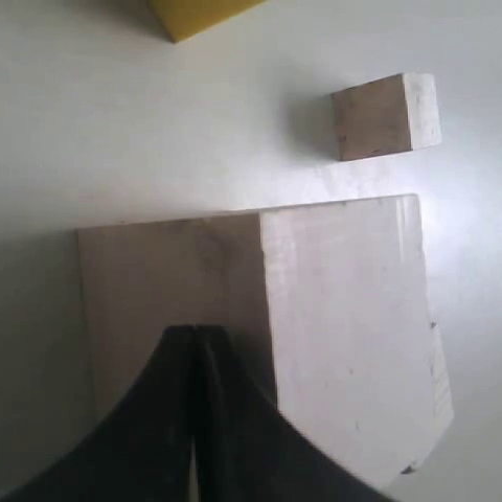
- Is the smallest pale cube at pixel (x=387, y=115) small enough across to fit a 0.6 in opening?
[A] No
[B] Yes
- A
